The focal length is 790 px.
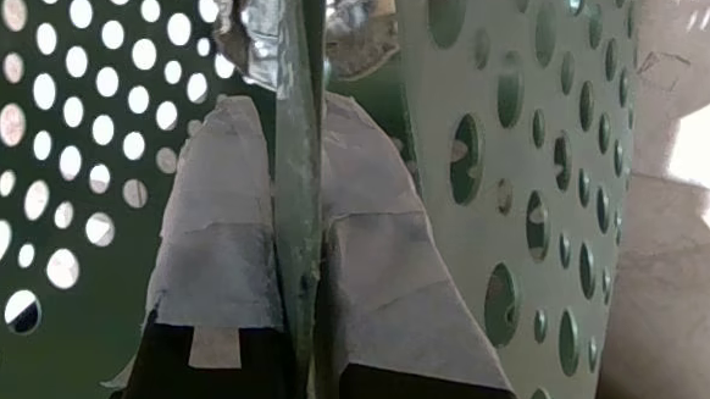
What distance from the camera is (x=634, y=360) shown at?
0.558 m

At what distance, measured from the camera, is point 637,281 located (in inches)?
20.36

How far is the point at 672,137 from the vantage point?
45.4cm

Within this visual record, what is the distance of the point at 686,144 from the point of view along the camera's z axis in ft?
1.489

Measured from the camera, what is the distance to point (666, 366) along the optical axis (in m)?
0.551
